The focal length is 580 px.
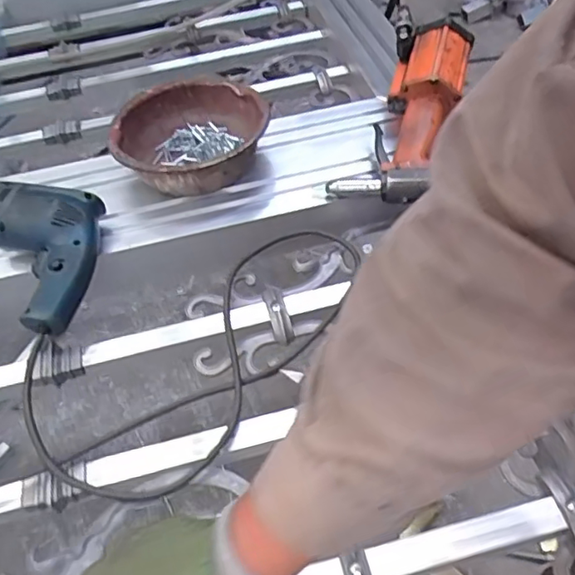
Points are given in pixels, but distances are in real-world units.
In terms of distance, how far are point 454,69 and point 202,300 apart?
1.397 ft

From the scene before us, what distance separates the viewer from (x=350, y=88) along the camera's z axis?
94.8cm

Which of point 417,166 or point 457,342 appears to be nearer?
point 457,342

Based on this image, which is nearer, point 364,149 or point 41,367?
point 41,367

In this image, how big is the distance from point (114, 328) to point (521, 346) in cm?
124.6

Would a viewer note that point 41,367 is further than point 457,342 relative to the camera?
Yes

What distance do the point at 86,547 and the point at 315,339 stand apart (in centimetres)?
28.2

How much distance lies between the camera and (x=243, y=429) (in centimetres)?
53.9

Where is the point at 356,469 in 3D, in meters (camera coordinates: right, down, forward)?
(0.037, 0.098, 0.311)

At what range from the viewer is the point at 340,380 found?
318 millimetres

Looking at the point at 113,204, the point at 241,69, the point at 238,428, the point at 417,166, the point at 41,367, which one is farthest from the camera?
the point at 241,69

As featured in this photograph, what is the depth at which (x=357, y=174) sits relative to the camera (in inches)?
29.03

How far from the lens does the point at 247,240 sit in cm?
71.5

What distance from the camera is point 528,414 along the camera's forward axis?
0.287m

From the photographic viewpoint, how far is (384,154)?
28.79 inches

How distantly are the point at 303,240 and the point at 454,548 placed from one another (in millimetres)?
375

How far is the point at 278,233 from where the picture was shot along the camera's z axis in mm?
701

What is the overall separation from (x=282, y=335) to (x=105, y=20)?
97.8 cm

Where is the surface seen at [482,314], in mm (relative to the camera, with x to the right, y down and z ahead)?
(93, 13, 279)

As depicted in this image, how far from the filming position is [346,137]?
0.785m

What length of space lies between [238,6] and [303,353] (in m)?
0.782

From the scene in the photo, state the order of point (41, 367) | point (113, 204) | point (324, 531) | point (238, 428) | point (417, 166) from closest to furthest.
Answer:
1. point (324, 531)
2. point (238, 428)
3. point (41, 367)
4. point (417, 166)
5. point (113, 204)

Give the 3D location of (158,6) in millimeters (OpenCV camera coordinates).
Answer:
(-258, -562, 1162)
